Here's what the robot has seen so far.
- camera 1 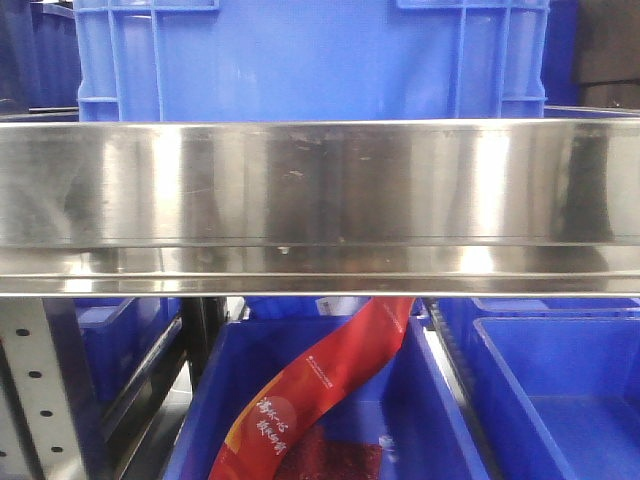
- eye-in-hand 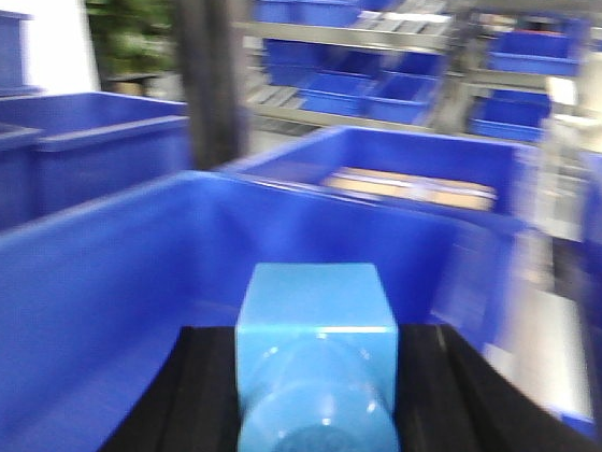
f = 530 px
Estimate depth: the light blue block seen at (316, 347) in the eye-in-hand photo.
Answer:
9.7 centimeters, roughly.
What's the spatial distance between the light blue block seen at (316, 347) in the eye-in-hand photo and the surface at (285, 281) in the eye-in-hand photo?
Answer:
Approximately 2.3 centimeters.
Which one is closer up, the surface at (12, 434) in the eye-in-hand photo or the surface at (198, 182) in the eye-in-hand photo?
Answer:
The surface at (12, 434) in the eye-in-hand photo is closest.
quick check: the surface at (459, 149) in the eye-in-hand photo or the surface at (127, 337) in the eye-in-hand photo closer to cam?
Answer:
The surface at (127, 337) in the eye-in-hand photo is in front.
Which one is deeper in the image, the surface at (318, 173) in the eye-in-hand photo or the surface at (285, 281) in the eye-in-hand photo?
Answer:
That's the surface at (318, 173) in the eye-in-hand photo.
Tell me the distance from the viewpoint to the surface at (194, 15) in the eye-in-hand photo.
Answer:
Roughly 81.2 centimeters from the viewpoint.
